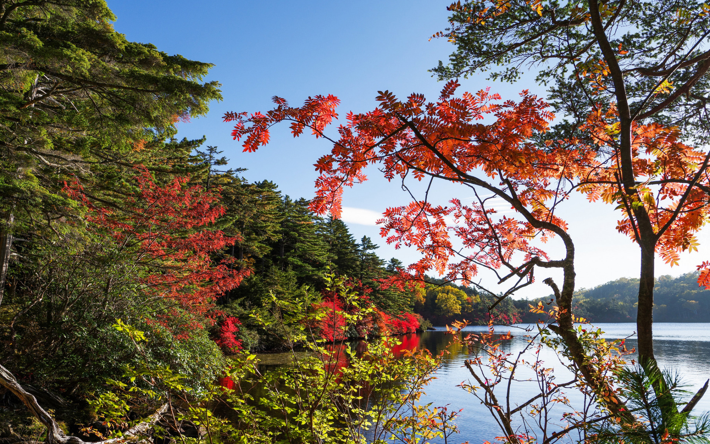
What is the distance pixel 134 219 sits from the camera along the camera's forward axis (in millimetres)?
8656

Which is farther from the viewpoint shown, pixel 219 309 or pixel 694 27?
pixel 219 309

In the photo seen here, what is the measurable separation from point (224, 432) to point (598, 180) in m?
3.43

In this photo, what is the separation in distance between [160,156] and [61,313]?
9190mm

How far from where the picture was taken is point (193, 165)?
56.3 feet

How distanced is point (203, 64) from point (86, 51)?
68.5 inches

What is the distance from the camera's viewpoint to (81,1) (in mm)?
6242

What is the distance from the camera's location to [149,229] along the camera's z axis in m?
8.45

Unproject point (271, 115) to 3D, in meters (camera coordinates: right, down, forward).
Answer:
(-0.51, -0.65, 2.22)

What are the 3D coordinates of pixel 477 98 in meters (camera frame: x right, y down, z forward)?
(0.84, -0.85, 2.50)

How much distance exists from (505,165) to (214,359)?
7.70 metres

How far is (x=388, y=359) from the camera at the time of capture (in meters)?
3.05

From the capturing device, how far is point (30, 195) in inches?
221

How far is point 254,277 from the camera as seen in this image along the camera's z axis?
19.1 meters

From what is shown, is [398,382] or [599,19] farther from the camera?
[398,382]

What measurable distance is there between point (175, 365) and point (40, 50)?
5557mm

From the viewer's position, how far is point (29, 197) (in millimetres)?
5637

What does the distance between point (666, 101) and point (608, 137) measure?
0.59 m

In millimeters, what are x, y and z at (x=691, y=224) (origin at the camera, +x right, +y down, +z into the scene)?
(2159, 13, 2326)

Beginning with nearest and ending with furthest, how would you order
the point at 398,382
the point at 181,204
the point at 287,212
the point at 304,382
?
the point at 304,382
the point at 181,204
the point at 398,382
the point at 287,212

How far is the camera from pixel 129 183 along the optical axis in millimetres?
11344

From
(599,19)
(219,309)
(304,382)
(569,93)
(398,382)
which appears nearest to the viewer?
(599,19)

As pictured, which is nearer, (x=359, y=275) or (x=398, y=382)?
(x=398, y=382)
